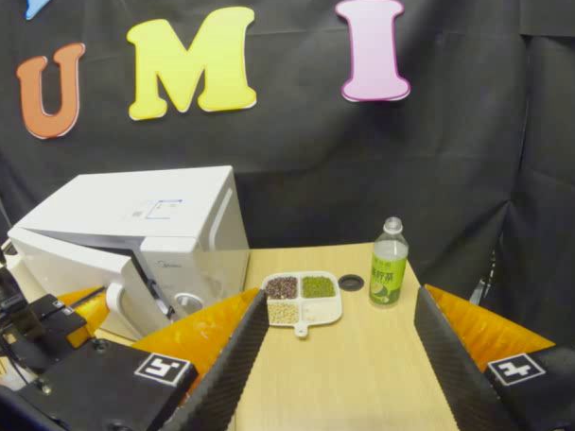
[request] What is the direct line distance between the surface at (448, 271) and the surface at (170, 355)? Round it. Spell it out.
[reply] forty inches
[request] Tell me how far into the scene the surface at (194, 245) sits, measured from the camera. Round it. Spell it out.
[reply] fifteen inches
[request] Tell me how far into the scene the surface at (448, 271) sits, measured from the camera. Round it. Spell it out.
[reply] thirty-six inches
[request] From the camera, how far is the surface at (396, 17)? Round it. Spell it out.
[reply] twenty-one inches
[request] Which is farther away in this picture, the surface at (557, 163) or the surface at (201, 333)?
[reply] the surface at (557, 163)
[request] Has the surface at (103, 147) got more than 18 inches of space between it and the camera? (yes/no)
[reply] yes
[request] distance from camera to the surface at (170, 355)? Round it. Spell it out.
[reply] four inches
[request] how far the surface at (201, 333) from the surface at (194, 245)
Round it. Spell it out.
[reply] twelve inches
